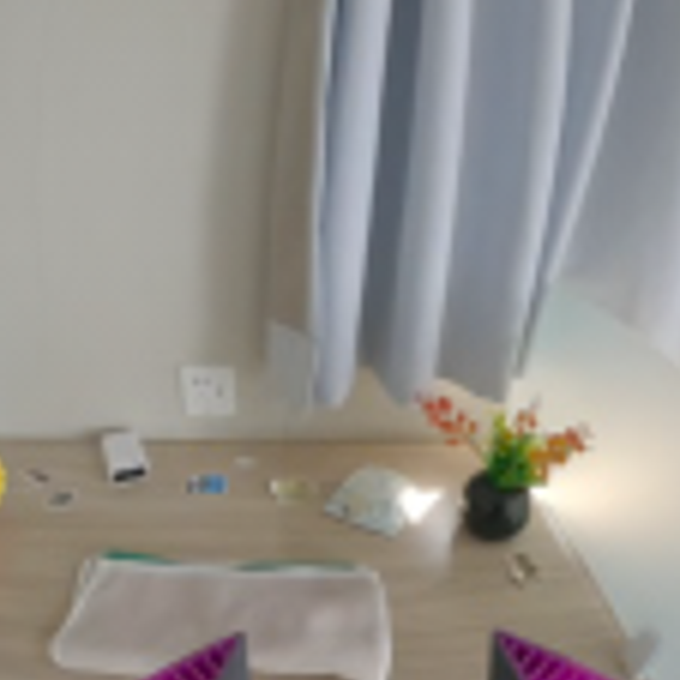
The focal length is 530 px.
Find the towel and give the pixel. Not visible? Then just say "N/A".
(231, 598)
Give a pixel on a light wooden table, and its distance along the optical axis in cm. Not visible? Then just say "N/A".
(436, 676), 46.7 centimetres
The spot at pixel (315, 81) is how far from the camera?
The spot at pixel (315, 81) lies at roughly 58.5 centimetres from the camera.
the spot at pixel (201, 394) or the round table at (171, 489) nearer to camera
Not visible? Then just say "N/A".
N/A
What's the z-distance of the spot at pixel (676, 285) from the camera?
The spot at pixel (676, 285) appears at a camera distance of 76.7 centimetres.
